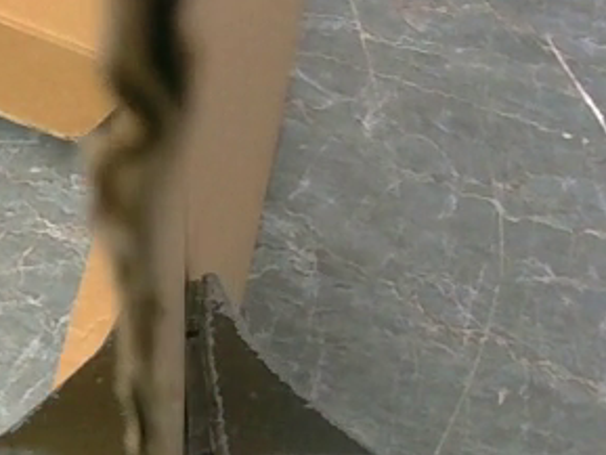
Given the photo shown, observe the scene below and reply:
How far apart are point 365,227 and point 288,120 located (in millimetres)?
54

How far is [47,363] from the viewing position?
0.983 ft

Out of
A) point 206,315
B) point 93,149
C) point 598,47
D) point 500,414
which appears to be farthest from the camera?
point 598,47

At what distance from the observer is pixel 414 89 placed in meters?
0.369

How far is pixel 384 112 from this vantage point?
1.190 feet

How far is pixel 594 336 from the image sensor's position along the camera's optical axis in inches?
12.84

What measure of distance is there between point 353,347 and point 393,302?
0.022 metres

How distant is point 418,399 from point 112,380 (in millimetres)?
223

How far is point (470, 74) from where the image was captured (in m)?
0.376

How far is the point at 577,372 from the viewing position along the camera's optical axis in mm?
319

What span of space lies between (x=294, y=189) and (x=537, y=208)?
3.55 inches

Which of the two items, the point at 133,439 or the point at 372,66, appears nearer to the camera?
the point at 133,439

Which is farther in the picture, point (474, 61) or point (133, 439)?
point (474, 61)

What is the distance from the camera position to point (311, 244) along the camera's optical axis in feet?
1.088

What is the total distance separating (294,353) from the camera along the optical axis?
1.021ft

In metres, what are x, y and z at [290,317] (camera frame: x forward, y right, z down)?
(0.317, -0.005, 0.031)

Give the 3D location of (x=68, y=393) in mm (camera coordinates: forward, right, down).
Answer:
(92, -24, 17)

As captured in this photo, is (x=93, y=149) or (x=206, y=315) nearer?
(x=206, y=315)

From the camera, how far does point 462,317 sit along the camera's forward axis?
1.064 ft

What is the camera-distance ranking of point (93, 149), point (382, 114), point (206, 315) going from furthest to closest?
1. point (382, 114)
2. point (93, 149)
3. point (206, 315)

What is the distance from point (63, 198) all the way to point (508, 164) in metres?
0.169

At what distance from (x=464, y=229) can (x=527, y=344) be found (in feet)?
0.154

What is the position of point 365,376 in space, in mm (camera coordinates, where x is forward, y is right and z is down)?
(310, 20, 49)
